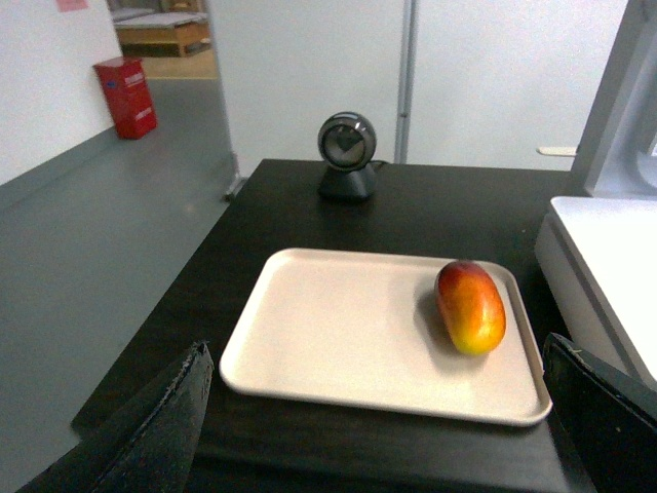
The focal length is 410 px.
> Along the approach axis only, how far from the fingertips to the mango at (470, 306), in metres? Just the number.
0.232
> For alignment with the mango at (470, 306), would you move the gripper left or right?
right
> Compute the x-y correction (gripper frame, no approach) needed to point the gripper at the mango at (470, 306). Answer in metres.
right: 0.117, down: 0.167
